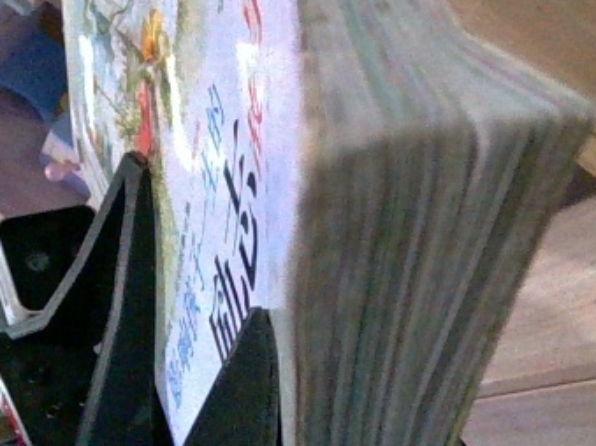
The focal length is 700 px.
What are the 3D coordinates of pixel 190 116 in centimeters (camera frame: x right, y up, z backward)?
(-2.1, 2.1, -13.4)

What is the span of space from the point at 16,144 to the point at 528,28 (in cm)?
65.6

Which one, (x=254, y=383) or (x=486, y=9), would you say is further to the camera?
(x=486, y=9)

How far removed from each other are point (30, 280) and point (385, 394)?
0.19 meters

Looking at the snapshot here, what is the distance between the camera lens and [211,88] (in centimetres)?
11.9

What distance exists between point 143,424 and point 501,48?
228 millimetres

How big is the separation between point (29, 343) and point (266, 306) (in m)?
0.14

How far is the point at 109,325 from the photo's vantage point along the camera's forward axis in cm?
17.4

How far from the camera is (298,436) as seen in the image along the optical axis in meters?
0.07

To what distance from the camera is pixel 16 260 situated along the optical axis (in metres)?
0.23

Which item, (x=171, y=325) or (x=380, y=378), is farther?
(x=171, y=325)

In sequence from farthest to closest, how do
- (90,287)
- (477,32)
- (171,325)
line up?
(477,32) → (90,287) → (171,325)

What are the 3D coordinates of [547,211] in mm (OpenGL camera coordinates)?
(22, 1, -63)

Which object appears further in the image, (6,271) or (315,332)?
(6,271)

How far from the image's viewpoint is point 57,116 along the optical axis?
0.81 meters

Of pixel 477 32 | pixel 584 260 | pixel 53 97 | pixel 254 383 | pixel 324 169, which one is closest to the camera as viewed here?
pixel 324 169

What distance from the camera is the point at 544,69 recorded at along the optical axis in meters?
0.32

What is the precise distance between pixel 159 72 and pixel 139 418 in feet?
0.31

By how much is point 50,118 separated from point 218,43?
2.514 ft

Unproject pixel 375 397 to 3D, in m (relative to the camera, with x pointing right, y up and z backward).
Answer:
(0.007, -0.016, -0.067)

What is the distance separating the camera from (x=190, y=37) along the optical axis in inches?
5.09

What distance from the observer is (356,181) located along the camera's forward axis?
59 millimetres

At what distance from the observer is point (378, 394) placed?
66mm
